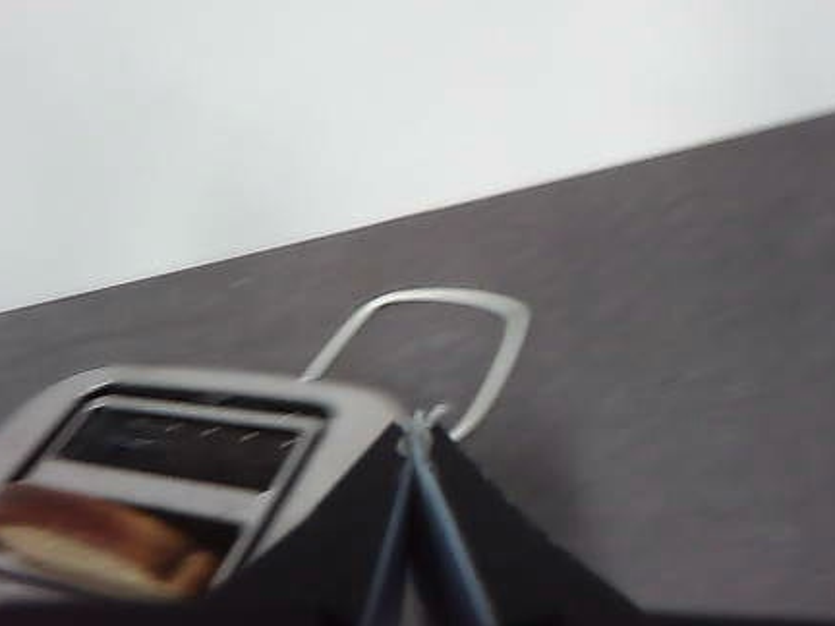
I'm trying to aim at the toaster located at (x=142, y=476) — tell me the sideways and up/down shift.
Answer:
0.141 m left, then 0.178 m down
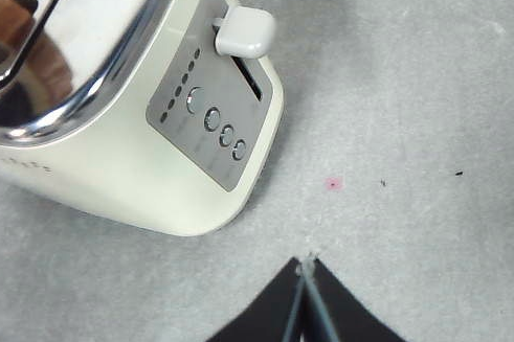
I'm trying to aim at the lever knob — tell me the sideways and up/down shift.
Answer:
0.034 m left, then 0.054 m up
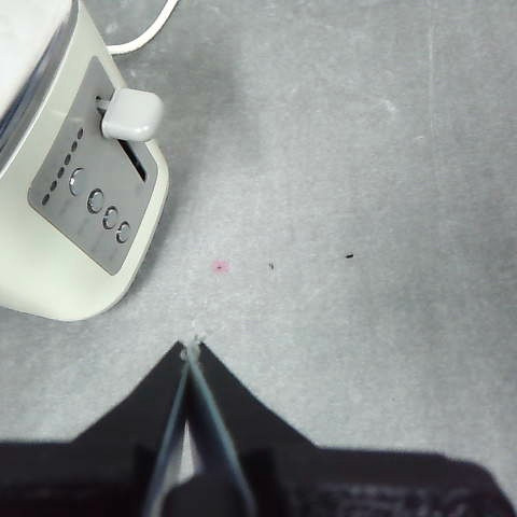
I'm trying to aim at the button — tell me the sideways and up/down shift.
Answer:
0.032 m left, then 0.051 m up
